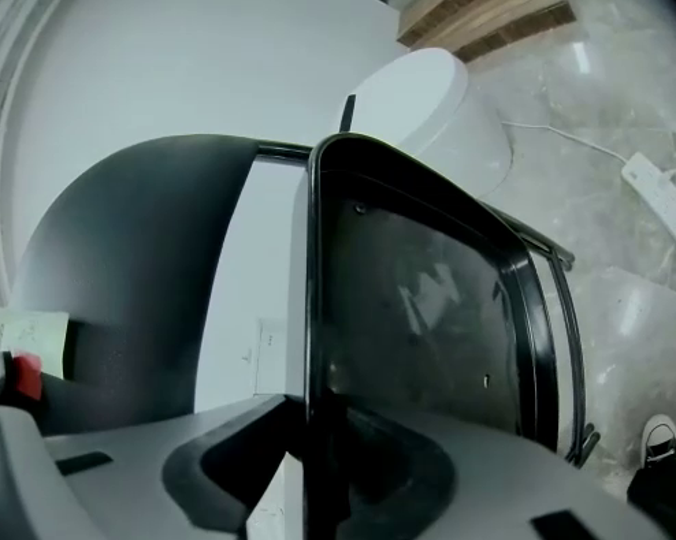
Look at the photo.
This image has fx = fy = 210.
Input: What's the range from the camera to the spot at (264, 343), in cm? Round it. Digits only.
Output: 81
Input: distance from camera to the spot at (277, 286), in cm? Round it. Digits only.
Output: 113
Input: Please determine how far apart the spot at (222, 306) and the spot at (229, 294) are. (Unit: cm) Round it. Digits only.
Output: 9
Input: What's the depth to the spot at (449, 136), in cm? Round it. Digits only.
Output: 49
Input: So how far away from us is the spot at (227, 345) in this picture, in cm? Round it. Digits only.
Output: 109
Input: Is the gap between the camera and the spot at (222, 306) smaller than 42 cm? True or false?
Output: False.
